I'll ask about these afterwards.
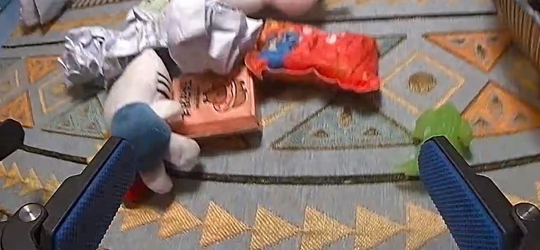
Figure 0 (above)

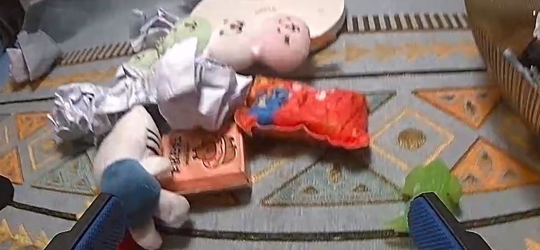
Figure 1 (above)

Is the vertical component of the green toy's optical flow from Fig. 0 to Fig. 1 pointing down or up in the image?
Down
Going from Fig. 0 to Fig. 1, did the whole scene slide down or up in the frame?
Down
